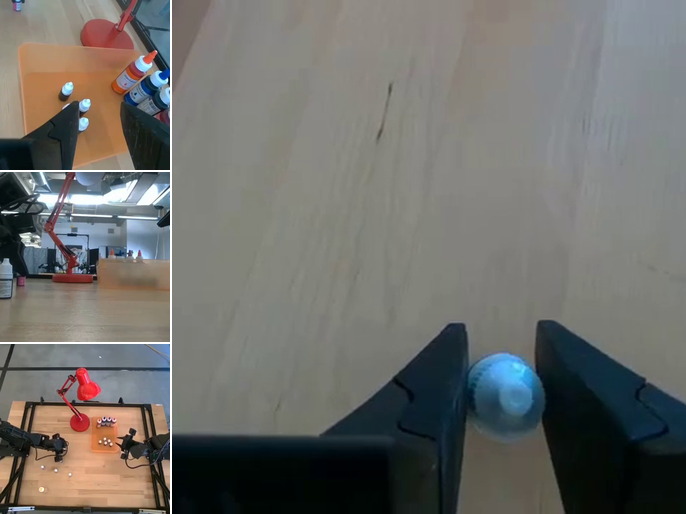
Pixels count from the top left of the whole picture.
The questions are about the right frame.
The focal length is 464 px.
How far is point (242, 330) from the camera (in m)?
0.123
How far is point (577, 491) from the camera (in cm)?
7.5
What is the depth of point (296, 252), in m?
0.131
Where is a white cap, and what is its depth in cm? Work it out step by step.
Location: (504, 396)
Edge pixels: (506, 353), (506, 438)
Apparent size = 438 - 353 = 85 px
Real size ≈ 1.6 cm
Depth = focal length × real size / apparent size = 464 × 1.6 / 85 = 8.7 cm
